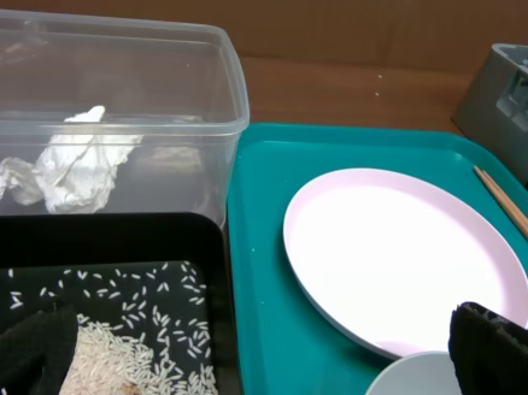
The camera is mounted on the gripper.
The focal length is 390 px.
If you want to line up with the round plate @ <397, 252>, is it a left or a right move?
Right.
In which direction and by how much should the end effector translate sideways to align with the black tray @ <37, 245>? Measure in cm. No need to be exact.
Left: 15 cm.
Does aligning the hand with the white tissue involve moving right? True or false?
False.
how much further forward from the jaw tips to the round plate @ <397, 252>
Measure in cm. No need to be exact.
19 cm.
From the camera, how far is the white tissue? Measure in cm. No need to be exact.
26 cm.
